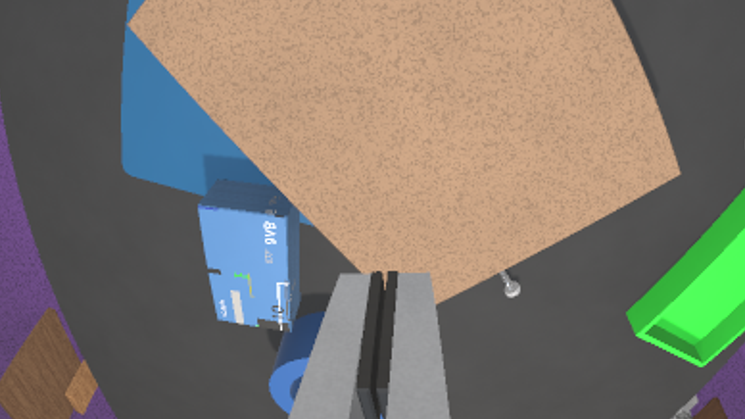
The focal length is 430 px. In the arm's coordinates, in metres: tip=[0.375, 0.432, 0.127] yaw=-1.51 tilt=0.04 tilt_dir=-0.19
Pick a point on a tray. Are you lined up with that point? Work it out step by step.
Tray: at (738, 273)
Going straight down, the gripper lands at: (406, 112)
Gap right in the image: about 0.287 m
Gap up in the image: about -0.153 m
Image right, in the arm's axes = (cos(yaw), sin(yaw)) = (cos(-1.51), sin(-1.51)) = (0.061, -0.998)
Image up, in the arm's axes = (-sin(yaw), cos(yaw)) = (0.998, 0.061)
Move = gap right * image right + gap up * image up = 0.287 * (0.061, -0.998) + (-0.153) * (0.998, 0.061) = (-0.135, -0.296) m
New position = tip + move = (0.375, 0.432) + (-0.135, -0.296) = (0.240, 0.136) m
Distance to move = sqrt((-0.135)^2 + (-0.296)^2) = 0.325 m
Lined up (within 0.02 m)? 0.325 >= 0.02, so no
